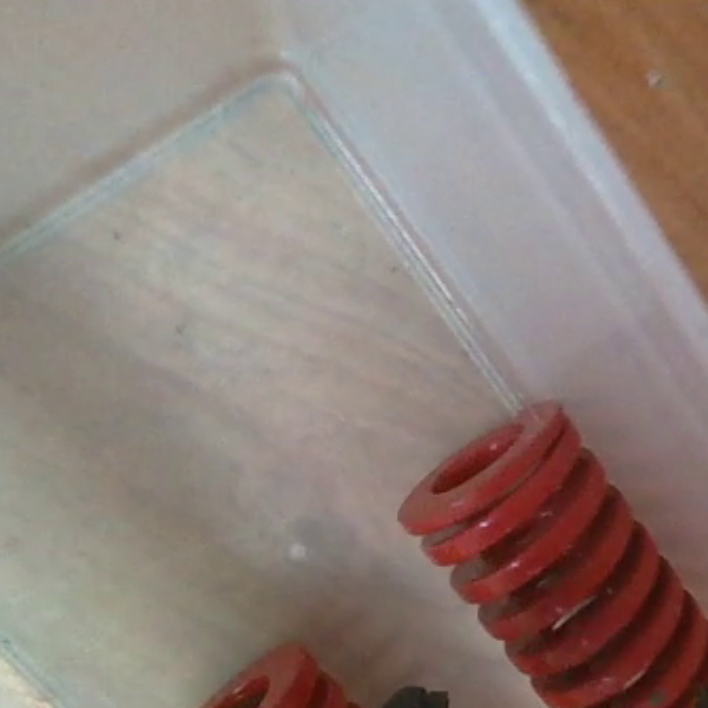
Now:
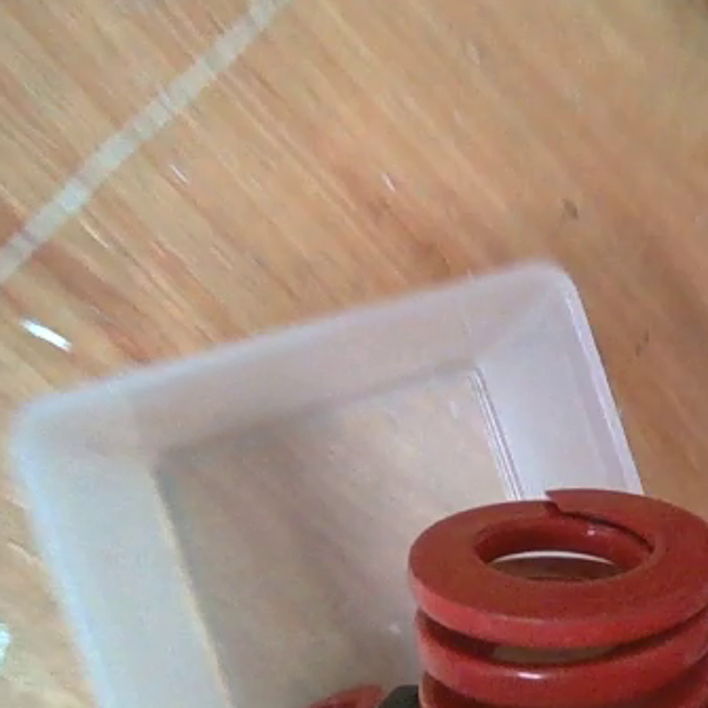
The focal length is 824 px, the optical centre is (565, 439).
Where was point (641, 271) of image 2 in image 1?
out of view
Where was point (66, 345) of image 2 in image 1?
out of view
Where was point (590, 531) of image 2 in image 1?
moved
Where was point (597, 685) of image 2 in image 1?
moved
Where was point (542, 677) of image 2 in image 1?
moved
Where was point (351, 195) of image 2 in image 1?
out of view
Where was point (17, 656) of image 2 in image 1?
out of view
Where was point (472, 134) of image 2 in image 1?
out of view
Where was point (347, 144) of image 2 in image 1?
out of view
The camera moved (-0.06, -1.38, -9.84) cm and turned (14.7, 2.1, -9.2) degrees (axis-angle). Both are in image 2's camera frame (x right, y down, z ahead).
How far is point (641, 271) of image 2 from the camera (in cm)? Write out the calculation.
Same point in image 1: out of view, so can't triangulate
Depth ≈ 25.5 cm
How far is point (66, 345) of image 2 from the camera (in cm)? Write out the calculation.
Same point in image 1: out of view, so can't triangulate
Depth ≈ 20.7 cm
